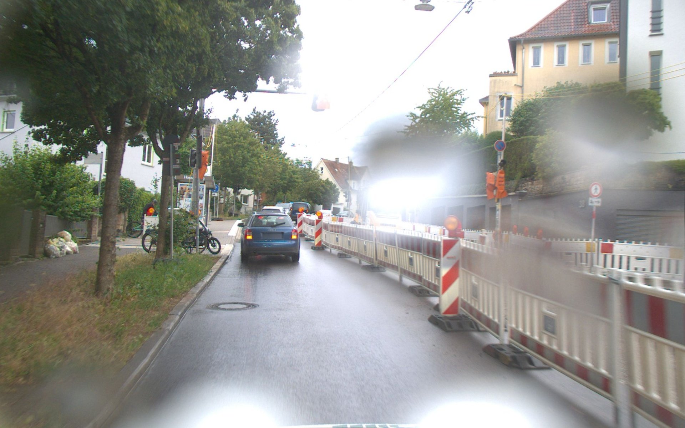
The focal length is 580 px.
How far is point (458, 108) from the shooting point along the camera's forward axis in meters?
60.6

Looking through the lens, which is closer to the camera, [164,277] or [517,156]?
[164,277]

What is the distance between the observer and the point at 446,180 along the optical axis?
3295cm

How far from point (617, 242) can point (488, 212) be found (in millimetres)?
9655

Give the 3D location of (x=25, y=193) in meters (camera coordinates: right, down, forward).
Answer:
(-9.51, -0.49, 17.01)

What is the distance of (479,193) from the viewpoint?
91.3 ft

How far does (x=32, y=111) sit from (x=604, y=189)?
52.6ft

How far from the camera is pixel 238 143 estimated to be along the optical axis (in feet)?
157

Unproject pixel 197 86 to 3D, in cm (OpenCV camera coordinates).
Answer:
(-327, -256, 1248)

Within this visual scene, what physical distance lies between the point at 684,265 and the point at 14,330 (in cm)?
1789

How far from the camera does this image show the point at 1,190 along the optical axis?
17.5 m

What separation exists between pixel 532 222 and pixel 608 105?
17.3 ft

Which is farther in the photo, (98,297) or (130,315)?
(98,297)

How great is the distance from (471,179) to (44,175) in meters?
19.5

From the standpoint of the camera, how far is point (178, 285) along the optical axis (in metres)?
9.60

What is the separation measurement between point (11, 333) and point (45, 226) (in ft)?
35.5

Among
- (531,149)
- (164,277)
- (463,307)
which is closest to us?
(463,307)

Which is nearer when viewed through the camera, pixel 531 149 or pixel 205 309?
pixel 205 309

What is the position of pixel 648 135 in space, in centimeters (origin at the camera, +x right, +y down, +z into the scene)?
(1001, -238, 1922)

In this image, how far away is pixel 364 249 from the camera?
16502 mm

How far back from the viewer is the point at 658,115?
723 inches

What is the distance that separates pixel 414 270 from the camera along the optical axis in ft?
38.5

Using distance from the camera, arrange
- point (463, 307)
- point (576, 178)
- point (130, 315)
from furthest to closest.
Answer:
point (576, 178), point (463, 307), point (130, 315)
